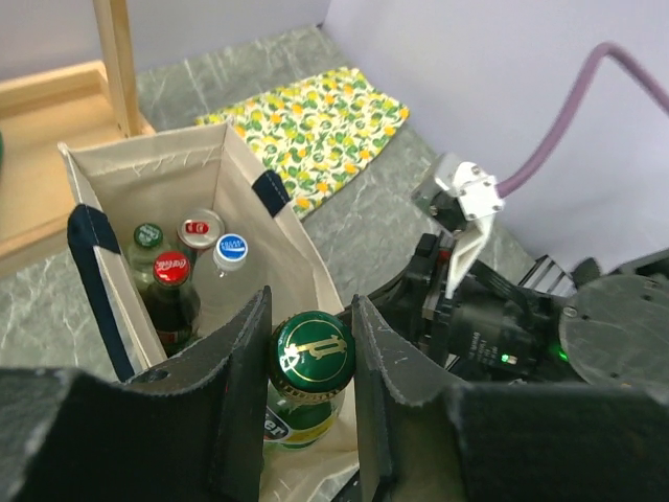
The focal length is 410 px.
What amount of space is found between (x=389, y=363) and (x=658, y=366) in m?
0.156

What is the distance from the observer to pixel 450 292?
25.2 cm

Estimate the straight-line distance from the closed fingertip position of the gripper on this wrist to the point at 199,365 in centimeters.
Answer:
7.1

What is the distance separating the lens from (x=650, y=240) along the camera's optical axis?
679mm

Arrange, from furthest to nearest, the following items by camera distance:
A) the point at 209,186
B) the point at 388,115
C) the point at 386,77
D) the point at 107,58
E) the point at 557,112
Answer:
the point at 386,77, the point at 388,115, the point at 557,112, the point at 107,58, the point at 209,186

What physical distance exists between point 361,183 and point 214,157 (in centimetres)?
38.7

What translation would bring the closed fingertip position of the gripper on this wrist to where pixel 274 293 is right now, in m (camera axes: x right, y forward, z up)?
(-0.060, 0.313, -0.027)

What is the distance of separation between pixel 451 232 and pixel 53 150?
592mm

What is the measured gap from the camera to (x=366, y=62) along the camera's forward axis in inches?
35.81

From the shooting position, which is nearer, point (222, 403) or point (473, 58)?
point (222, 403)

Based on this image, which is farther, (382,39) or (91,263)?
(382,39)

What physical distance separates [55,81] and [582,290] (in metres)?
0.698

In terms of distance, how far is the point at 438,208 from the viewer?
233 millimetres

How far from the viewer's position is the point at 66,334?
49.1cm

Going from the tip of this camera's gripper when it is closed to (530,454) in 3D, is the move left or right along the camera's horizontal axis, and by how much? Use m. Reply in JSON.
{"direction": "right", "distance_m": 0.020}

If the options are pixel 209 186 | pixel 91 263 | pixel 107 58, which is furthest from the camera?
pixel 107 58

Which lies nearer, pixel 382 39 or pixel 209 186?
pixel 209 186

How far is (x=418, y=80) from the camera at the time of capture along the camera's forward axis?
840 millimetres

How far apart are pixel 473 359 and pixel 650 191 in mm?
578

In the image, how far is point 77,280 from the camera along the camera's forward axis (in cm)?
52.1

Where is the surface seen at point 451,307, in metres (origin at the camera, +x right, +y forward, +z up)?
(0.073, 0.252, -0.033)

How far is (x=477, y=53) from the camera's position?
728mm

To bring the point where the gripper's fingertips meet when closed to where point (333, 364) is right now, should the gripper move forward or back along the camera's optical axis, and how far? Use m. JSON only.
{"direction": "back", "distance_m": 0.027}

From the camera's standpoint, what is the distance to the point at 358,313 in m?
0.121

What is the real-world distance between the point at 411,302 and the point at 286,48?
0.743 meters

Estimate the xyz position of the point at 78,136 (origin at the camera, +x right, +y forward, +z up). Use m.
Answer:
(-0.376, 0.599, 0.173)

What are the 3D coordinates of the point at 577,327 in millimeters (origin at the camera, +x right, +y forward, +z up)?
(113, 188, -34)
